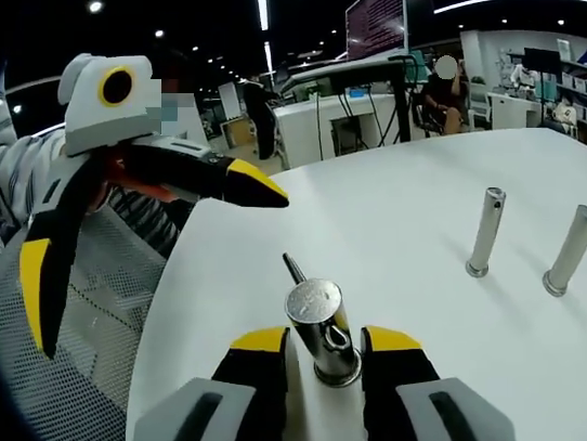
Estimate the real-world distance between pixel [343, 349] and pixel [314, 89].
I get 2988 mm.
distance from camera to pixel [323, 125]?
About 1720 mm.
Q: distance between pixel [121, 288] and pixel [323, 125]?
Estimated: 1793 mm.
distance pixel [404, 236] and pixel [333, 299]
My estimate is 139 mm.
